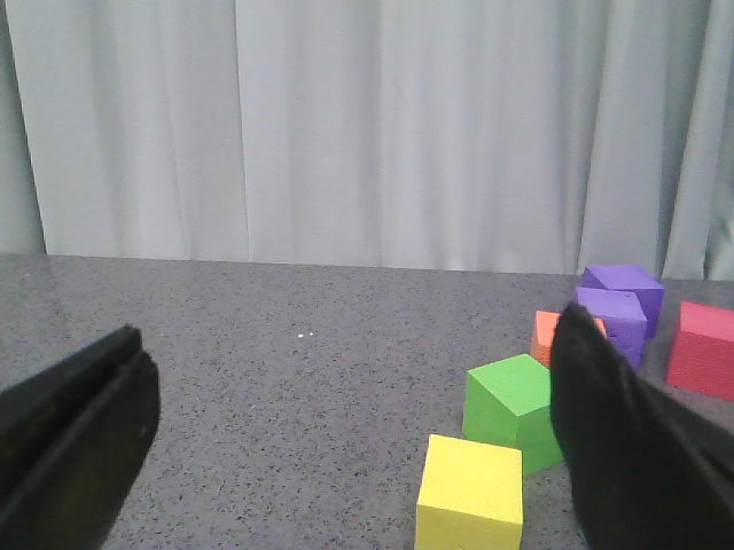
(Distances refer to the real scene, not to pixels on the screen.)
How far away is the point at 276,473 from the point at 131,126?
19.89 inches

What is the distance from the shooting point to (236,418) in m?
0.488

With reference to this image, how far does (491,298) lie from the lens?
69.6cm

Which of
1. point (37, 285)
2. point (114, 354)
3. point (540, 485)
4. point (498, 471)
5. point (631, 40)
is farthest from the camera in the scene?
point (37, 285)

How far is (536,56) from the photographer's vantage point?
65.8cm

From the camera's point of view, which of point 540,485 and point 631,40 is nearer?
point 540,485

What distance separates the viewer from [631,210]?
27.84 inches

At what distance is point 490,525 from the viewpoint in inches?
12.64

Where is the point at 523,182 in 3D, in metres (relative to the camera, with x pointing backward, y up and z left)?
(-0.716, 0.085, -0.198)

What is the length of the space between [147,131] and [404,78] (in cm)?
33.7

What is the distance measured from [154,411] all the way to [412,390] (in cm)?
45.1

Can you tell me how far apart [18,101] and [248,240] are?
1.110ft

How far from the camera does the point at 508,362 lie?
0.460 meters

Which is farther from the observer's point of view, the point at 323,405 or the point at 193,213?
the point at 193,213

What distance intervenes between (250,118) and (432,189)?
0.815 ft

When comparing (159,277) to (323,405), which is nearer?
(323,405)

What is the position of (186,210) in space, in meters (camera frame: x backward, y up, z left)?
(-0.767, 0.054, 0.247)

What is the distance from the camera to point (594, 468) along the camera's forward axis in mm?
86

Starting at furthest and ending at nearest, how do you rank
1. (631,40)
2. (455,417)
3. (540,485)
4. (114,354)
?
(631,40)
(455,417)
(540,485)
(114,354)

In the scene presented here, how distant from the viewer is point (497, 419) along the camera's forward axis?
42.3cm

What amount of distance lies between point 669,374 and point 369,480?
1.004 feet

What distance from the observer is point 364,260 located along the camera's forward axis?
78.1 centimetres

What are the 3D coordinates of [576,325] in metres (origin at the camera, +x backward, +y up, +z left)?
(-0.094, -0.013, -0.035)
